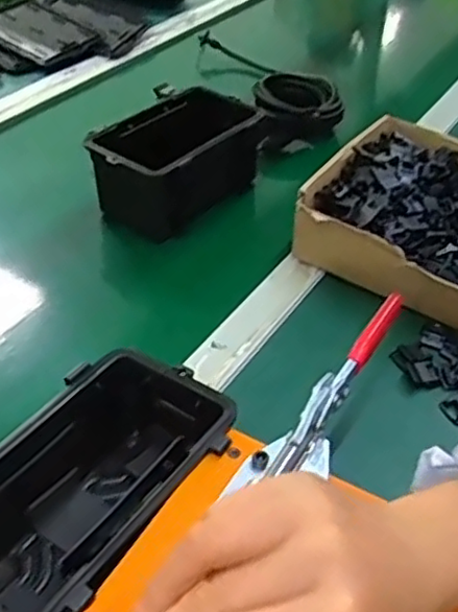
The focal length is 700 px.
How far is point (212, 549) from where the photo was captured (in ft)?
0.866

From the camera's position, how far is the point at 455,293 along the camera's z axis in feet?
1.859

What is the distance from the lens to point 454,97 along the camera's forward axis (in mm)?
1082

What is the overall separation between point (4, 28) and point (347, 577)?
0.961m

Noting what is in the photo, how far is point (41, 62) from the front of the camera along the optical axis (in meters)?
0.950

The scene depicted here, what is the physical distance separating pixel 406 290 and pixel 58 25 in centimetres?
67.1

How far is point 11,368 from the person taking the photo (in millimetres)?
713

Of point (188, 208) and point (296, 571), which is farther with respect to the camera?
point (188, 208)

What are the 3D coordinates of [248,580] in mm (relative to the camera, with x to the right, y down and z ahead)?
(7, 101, 253)

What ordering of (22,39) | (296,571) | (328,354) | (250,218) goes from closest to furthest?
(296,571) < (328,354) < (250,218) < (22,39)

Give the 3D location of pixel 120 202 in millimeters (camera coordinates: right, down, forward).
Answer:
(-102, -98, 685)

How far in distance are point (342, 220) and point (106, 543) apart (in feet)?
1.164

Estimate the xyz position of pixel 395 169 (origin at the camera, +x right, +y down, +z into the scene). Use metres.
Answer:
(0.160, -0.129, 0.659)

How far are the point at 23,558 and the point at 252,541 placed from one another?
22.4 cm

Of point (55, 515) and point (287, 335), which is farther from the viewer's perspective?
point (287, 335)

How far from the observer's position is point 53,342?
2.397 ft

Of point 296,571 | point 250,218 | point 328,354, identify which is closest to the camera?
point 296,571

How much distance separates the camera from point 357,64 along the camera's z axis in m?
1.796

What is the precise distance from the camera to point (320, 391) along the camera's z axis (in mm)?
386

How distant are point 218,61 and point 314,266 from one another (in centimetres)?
47.9

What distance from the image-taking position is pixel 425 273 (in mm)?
573

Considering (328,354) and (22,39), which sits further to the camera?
(22,39)

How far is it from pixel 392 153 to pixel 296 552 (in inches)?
20.02
